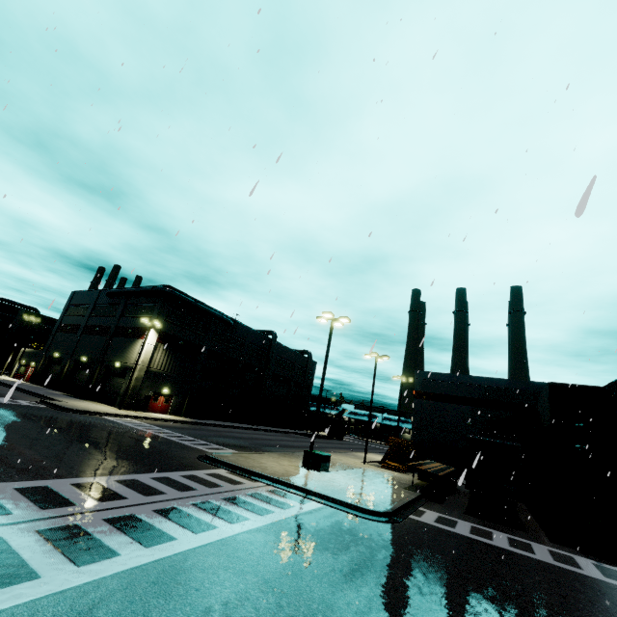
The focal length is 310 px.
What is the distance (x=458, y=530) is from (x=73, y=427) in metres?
21.7

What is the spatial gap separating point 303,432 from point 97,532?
184ft

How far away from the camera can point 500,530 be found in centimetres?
1453

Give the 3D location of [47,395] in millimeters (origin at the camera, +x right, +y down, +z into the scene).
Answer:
(-27393, 9165, 32406)

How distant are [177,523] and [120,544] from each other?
1.85 m

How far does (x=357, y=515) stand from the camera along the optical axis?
39.8ft

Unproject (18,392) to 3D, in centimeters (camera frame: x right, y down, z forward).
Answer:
(-3031, 883, 3228)

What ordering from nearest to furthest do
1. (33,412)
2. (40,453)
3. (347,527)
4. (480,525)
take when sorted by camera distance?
(347,527) < (40,453) < (480,525) < (33,412)

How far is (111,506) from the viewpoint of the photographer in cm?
848

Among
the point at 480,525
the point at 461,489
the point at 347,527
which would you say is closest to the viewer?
the point at 347,527

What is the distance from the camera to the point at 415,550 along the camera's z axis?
31.8ft

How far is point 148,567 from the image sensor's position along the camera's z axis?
6008 millimetres

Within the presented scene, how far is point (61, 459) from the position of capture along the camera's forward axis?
1191cm

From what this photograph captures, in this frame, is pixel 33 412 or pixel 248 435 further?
pixel 248 435

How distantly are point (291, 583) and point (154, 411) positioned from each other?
3576cm

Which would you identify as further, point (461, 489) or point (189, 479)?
point (461, 489)

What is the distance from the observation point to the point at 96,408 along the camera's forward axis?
97.7 feet

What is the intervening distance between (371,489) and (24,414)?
22.6m

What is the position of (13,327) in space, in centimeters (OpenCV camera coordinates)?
(-7261, 462, 7581)

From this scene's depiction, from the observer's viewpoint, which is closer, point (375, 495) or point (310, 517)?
point (310, 517)

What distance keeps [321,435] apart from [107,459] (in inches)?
2148

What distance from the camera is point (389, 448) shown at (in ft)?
98.3

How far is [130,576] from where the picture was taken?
5.60 m
